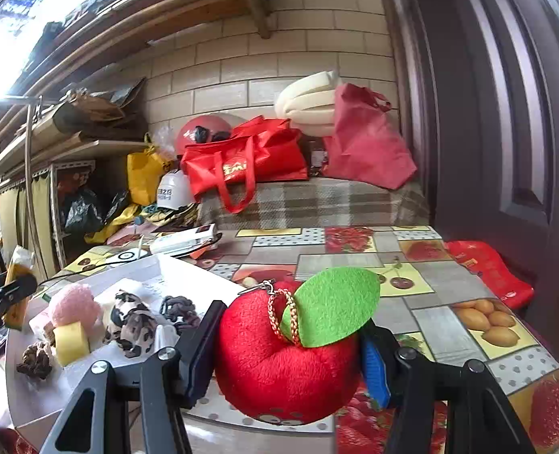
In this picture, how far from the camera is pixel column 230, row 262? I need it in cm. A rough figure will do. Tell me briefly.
47 centimeters.
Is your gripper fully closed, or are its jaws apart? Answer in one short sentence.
Your gripper's jaws are apart, with a plush toy between them.
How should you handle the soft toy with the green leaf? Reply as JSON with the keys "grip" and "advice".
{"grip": "gentle", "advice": "Squeeze it only lightly around its body, and avoid tugging on the leaf or the cord."}
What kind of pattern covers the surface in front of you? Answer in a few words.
Patchwork of fruit and tiles
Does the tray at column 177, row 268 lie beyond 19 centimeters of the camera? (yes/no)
yes
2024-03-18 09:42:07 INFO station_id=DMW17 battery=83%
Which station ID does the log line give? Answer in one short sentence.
The station ID in the log line is DMW17.
